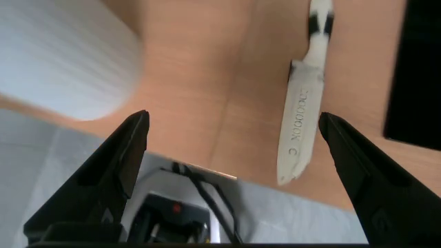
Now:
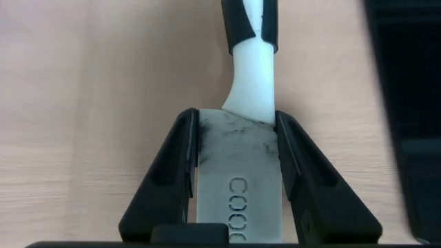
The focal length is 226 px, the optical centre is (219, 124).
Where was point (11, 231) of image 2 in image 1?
[195, 89]
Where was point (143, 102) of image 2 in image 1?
[265, 46]
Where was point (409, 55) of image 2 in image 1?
[429, 53]
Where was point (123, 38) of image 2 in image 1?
[261, 10]
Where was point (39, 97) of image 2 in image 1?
[213, 32]
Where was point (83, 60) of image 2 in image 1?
[238, 18]
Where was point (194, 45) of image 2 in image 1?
[300, 22]
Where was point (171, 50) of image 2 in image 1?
[286, 22]
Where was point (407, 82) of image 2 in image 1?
[420, 68]
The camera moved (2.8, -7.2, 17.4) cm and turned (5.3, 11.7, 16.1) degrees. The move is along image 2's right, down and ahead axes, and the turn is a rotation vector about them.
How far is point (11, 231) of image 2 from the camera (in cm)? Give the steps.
Same point in image 1: (195, 89)
Lens distortion: small
Without the rotation = (195, 89) rotated by (-5.3, -11.7, -16.1) degrees = (141, 124)
Parallax in x = 141 - 11 = 130 px
Pixels from centre = 141 - 219 = -78 px
Depth = (focal length · move right - pixels from centre · move ahead) / parallax = (226 · 2.8 - (-78) · 17.4) / 130 = (632.8 - (-1357.2)) / 130 = 1990 / 130 = 15.3 cm
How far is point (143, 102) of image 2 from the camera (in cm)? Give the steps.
Same point in image 1: (265, 46)
Lens distortion: small
Without the rotation = (265, 46) rotated by (-5.3, -11.7, -16.1) degrees = (199, 66)
Parallax in x = 199 - 143 = 56 px
Pixels from centre = 199 - 219 = -20 px
Depth = (focal length · move right - pixels from centre · move ahead) / parallax = (226 · 2.8 - (-20) · 17.4) / 56 = (632.8 - (-348)) / 56 = 980.8 / 56 = 17.5 cm
